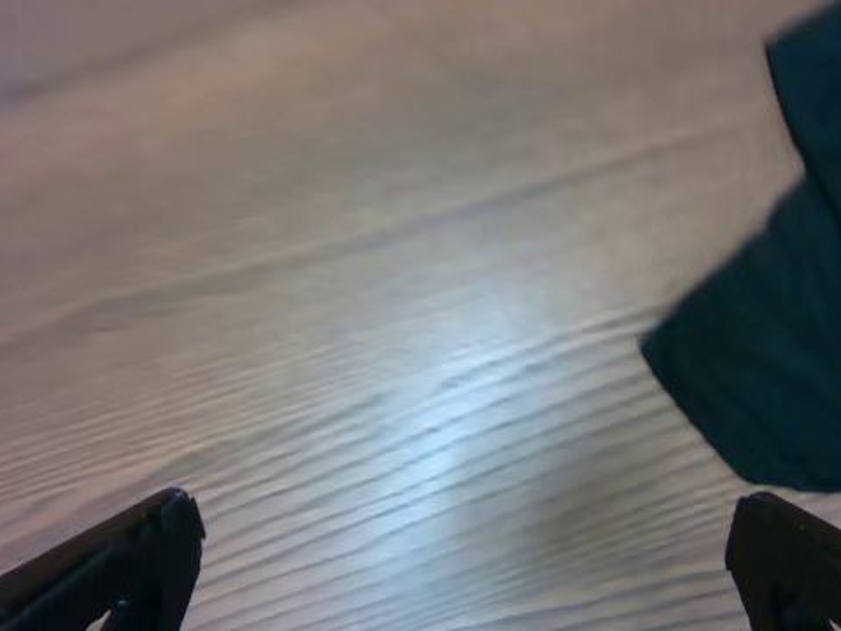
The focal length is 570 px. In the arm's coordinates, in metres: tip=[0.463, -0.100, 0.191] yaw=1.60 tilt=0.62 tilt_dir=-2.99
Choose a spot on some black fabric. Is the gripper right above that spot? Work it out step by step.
Black fabric: at (838, 358)
Spot straight below the gripper: (497, 453)
Gap right in the image ≈ 0.166 m
Gap up in the image ≈ 0.047 m
Image right, in the arm's axes = (cos(yaw), sin(yaw)) = (cos(1.60), sin(1.60)) = (-0.029, 1.000)
Image up, in the arm's axes = (-sin(yaw), cos(yaw)) = (-1.000, -0.029)
Move = gap right · image right + gap up · image up = 0.166 · (-0.029, 1.000) + 0.047 · (-1.000, -0.029) = (-0.052, 0.165) m
Goal = tip + move = (0.463, -0.100) + (-0.052, 0.165) = (0.411, 0.065) m
Length of the move = √((-0.052)² + 0.165²) = 0.173 m
Lined up (within 0.02 m)? 0.173 ≥ 0.02, so no
